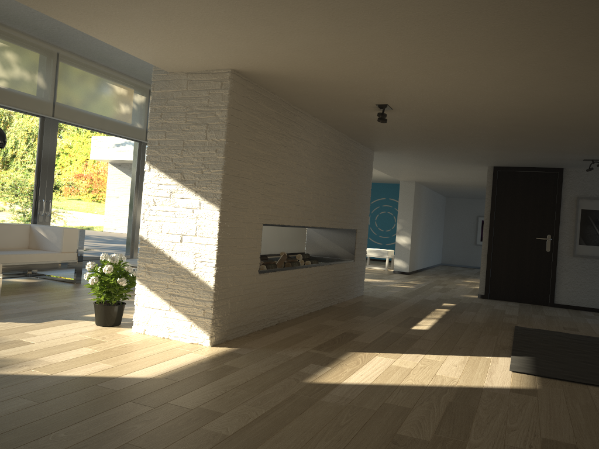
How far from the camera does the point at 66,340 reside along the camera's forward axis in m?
3.51

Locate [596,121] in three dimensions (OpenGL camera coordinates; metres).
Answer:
(2.50, 0.81, -4.37)

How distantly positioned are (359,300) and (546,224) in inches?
119

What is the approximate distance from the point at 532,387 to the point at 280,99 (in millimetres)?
2851

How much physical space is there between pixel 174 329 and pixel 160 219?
0.81 metres

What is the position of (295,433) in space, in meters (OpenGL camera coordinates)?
(-0.02, -0.93, -2.25)

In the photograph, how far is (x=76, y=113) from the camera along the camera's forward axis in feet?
24.3

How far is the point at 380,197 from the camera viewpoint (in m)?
14.6

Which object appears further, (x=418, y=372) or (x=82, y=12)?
(x=418, y=372)

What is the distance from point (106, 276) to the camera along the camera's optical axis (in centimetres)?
398

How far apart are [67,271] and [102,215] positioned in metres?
1.21

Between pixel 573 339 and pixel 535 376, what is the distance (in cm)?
167

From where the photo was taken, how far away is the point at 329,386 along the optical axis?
2.94 m

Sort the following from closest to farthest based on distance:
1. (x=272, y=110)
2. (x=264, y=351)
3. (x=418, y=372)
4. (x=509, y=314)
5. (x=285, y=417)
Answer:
(x=285, y=417), (x=418, y=372), (x=264, y=351), (x=272, y=110), (x=509, y=314)

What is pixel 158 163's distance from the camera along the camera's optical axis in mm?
3857

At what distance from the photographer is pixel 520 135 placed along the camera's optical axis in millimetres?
5232

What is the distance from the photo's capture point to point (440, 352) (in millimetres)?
3970

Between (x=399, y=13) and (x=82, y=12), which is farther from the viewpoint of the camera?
(x=82, y=12)

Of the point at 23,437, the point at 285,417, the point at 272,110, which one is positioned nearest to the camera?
the point at 23,437

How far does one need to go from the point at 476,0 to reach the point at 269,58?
56.3 inches

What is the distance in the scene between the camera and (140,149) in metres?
8.75

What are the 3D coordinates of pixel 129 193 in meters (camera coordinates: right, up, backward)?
(-2.82, 0.41, -8.60)
